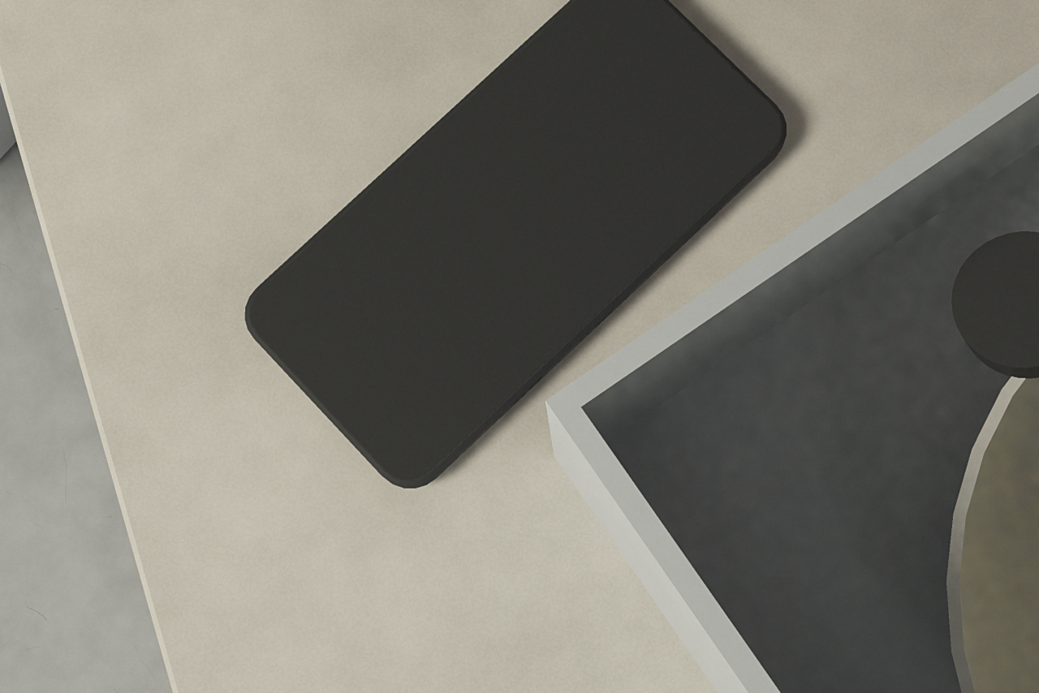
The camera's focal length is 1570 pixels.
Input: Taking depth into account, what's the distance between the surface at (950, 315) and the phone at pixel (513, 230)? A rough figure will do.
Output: approximately 0.13 m
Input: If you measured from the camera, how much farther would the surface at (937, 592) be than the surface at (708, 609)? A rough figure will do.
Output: approximately 0.11 m
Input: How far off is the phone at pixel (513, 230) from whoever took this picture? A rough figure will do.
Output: approximately 0.46 m
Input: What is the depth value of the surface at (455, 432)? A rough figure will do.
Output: approximately 0.45 m
